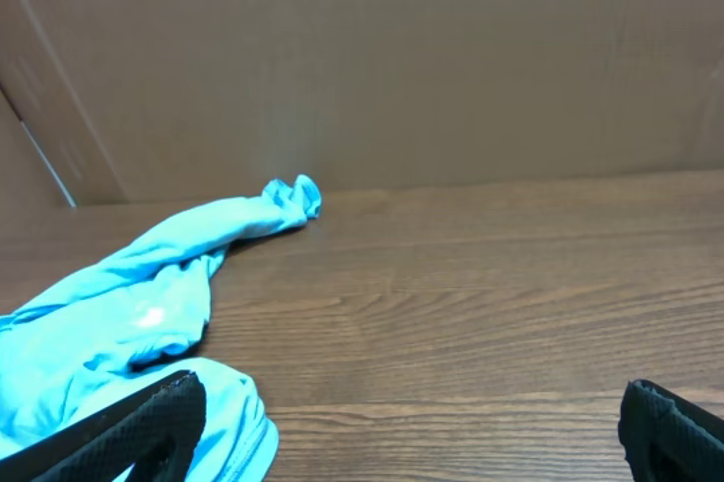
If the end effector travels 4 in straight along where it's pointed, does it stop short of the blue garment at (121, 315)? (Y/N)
Y

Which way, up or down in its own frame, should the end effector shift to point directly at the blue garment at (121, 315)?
down

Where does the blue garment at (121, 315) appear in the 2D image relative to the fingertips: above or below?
above

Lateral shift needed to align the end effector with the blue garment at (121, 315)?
left by 10.0 in

